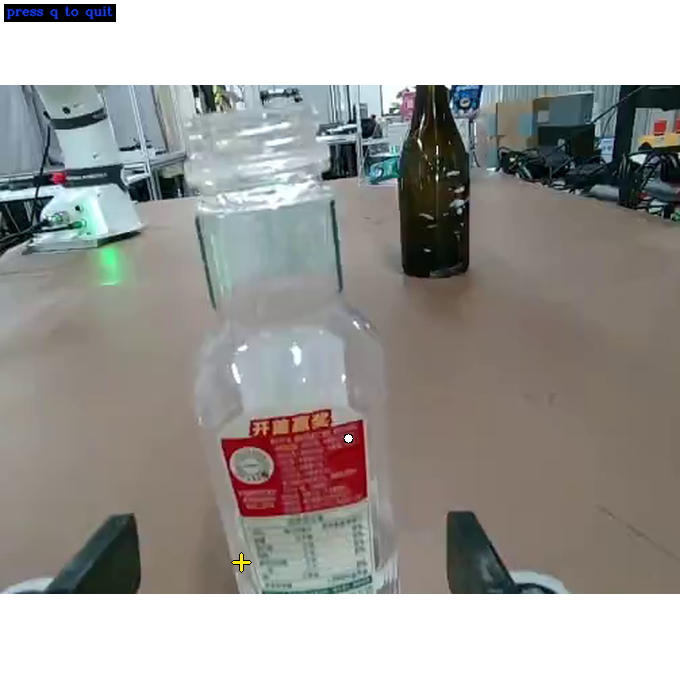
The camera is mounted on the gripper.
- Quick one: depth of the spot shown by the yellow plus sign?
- 17.0cm
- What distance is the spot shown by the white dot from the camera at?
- 15.1cm
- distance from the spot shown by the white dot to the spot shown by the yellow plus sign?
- 6.0cm
